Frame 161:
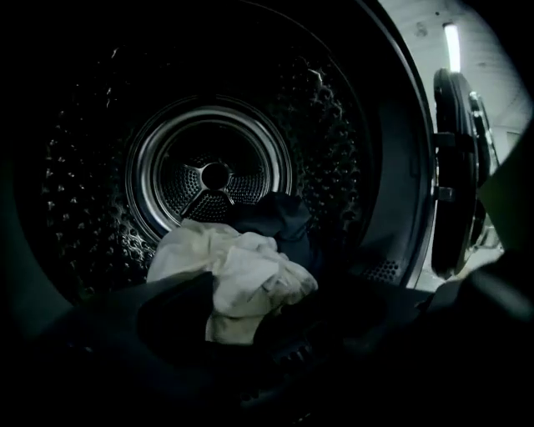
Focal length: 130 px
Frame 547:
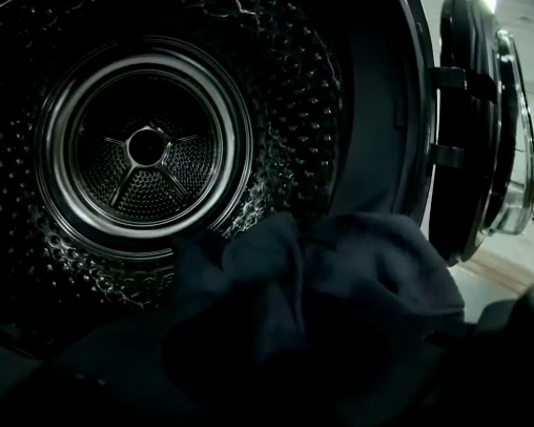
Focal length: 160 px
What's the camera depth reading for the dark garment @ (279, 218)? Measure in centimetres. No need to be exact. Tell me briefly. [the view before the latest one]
24 cm from the camera.

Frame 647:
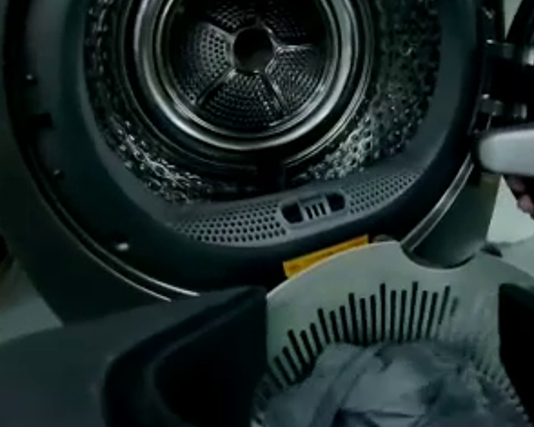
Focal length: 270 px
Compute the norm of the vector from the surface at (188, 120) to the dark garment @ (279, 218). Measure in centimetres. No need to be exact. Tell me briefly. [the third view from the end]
About 44 cm.

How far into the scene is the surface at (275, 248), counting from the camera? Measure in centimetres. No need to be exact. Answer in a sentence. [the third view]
I'd estimate 30 cm.

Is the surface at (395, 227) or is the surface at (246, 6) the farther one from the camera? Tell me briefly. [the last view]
The surface at (246, 6), by depth.

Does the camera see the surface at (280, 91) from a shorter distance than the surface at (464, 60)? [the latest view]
No.

